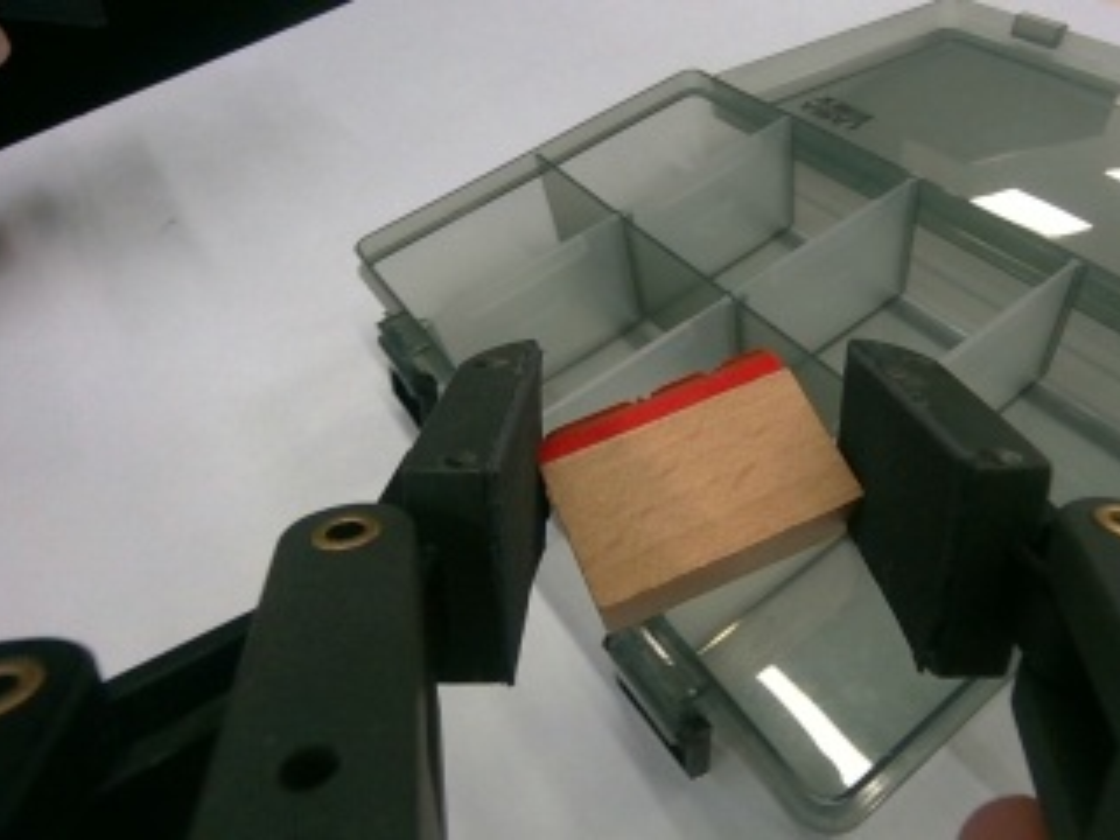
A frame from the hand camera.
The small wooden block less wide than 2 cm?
No
